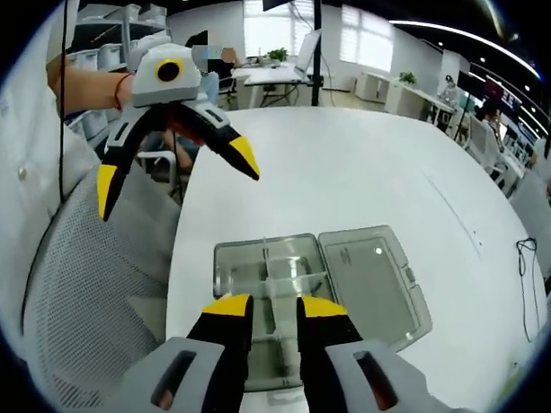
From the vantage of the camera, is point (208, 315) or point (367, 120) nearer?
point (208, 315)

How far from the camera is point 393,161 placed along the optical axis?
0.412 m

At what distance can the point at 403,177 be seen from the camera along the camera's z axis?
1.202ft

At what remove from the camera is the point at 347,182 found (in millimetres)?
348

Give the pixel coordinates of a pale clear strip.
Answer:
[272,288]

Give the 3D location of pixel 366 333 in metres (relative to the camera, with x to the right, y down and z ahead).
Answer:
(0.093, 0.129, 0.146)

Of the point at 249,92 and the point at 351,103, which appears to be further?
the point at 351,103

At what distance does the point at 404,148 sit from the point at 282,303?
1.849 ft

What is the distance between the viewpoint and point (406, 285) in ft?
0.583

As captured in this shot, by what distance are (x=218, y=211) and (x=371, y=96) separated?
4860mm

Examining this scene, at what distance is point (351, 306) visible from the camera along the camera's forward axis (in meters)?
0.168

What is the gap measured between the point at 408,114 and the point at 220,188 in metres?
4.089

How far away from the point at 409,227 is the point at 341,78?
502.7 cm

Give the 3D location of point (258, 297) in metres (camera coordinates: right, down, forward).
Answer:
(-0.020, 0.106, 0.203)

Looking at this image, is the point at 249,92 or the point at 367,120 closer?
the point at 367,120

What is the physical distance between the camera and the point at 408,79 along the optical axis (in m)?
2.557

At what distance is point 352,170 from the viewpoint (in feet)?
1.236

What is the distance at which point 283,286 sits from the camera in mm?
194
